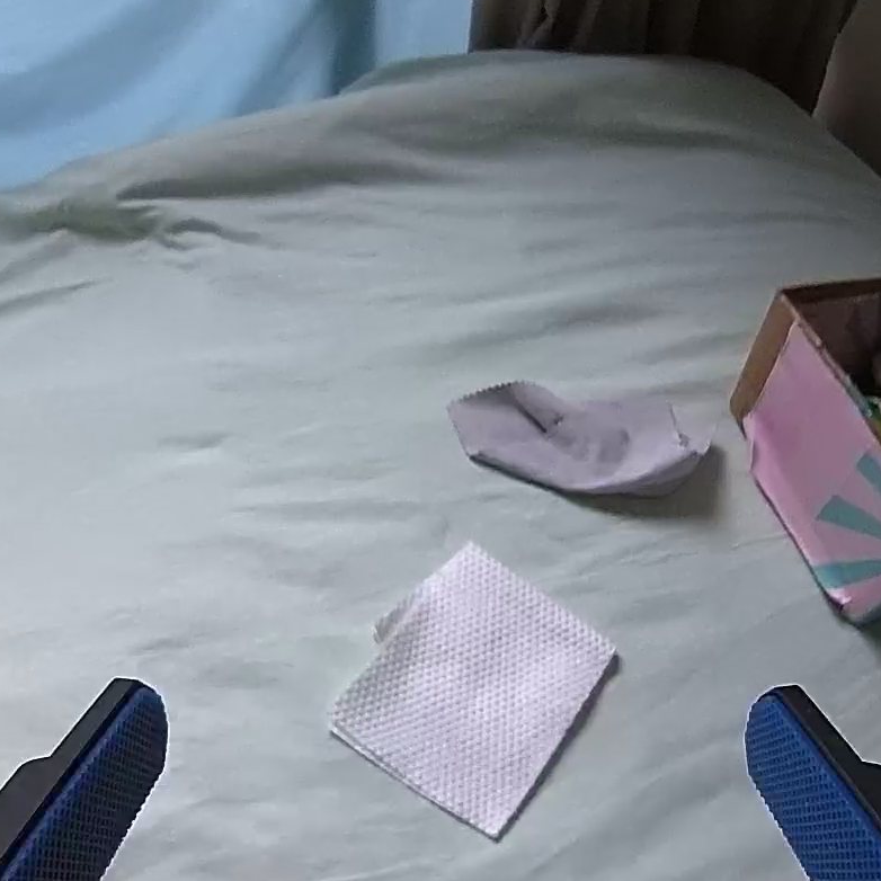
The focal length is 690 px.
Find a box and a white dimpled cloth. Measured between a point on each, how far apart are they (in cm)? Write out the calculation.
Box: pixel (874, 536), depth ≈ 31.0 cm
White dimpled cloth: pixel (480, 678), depth ≈ 32.2 cm
Gap across the image ≈ 21.4 cm
Depth gap = 32.2 − 31.0 = 1.2 cm
Distance = √(gap across the image² + depth gap²) = √(21.4² + 1.2²) = 21.4 cm
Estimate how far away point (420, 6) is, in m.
0.78
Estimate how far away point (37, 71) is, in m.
0.62
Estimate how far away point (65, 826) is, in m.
0.07
